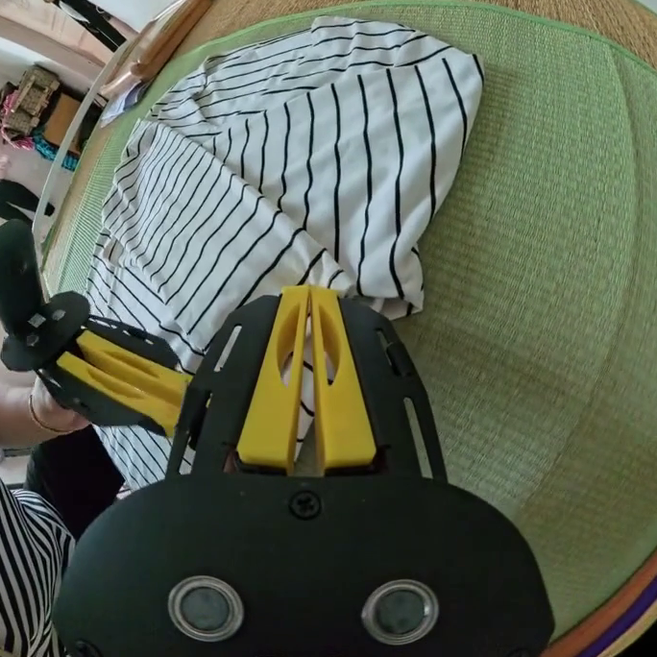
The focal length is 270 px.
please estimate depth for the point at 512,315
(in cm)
15.7 cm
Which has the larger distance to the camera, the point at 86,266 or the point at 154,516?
the point at 86,266
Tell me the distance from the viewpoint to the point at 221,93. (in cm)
27.5 cm
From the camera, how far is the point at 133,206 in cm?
34.3 cm
